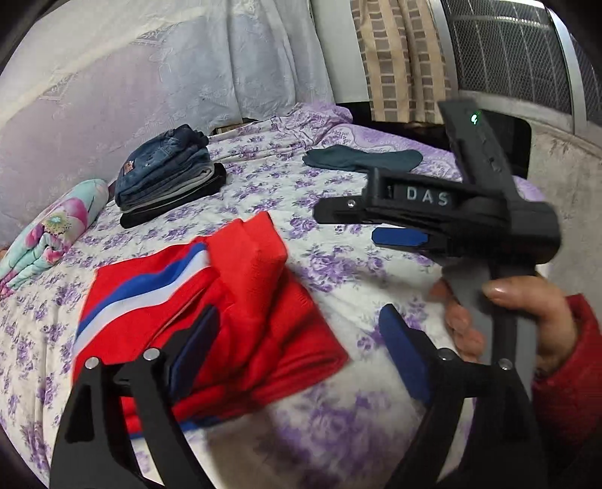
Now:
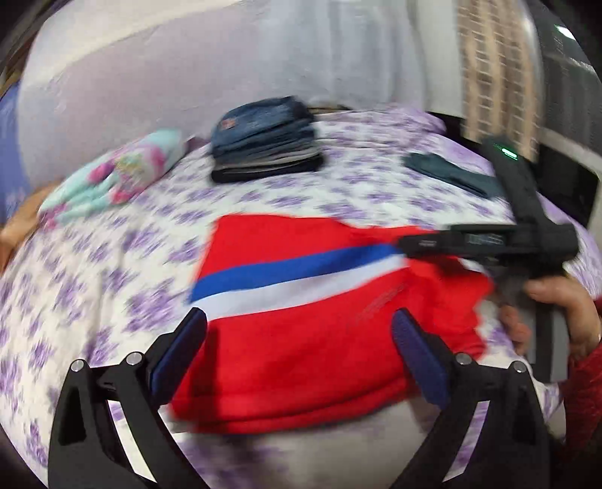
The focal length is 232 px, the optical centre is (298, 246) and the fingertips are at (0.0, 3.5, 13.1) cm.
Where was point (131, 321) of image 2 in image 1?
[65, 364]
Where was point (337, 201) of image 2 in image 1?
[220, 221]
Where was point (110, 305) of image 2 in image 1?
[51, 354]
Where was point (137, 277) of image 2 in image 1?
[67, 327]
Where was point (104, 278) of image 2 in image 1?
[45, 332]
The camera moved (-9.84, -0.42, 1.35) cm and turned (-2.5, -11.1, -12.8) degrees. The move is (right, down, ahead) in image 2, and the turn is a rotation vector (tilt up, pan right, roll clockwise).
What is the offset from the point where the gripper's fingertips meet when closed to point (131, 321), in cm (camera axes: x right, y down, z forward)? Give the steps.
Match in image 1: (65, 364)
Lens distortion: too large to triangulate
Estimated depth ~ 17.1 cm
Right of the camera ~ -16.0 cm
Down from the camera ~ 7.2 cm
From the fingertips = (right, down, depth) - fingertips = (-16.0, 7.2, 17.1) - (0.0, 3.5, 13.1) = (-16.0, 3.7, 4.0) cm
Would the fingertips close on that exact spot? no
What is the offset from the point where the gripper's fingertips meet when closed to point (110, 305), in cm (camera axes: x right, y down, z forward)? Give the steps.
Match in image 1: (51, 354)
Lens distortion: too large to triangulate
Estimated depth ~ 18.3 cm
Right of the camera ~ -20.5 cm
Down from the camera ~ 6.4 cm
From the fingertips = (right, down, depth) - fingertips = (-20.5, 6.4, 18.3) - (0.0, 3.5, 13.1) = (-20.5, 2.9, 5.2) cm
Would the fingertips close on that exact spot? no
